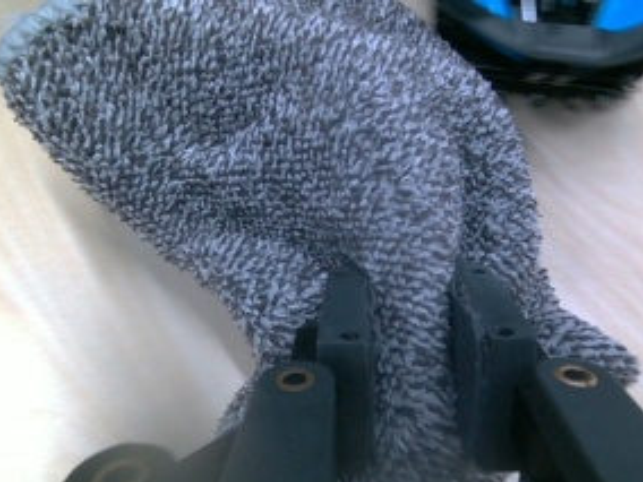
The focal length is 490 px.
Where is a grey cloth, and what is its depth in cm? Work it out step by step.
Location: (279, 130)
Edge pixels: (215, 290), (484, 84)
Size in the image = √((484 - 215)² + (290 - 84)²) = 339 px
Physical size ≈ 6.9 cm
Distance = focal length × physical size / size in the image = 490 × 6.9 / 339 = 10.0 cm
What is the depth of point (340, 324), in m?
0.073
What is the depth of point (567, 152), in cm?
14.6
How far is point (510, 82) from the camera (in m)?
0.139
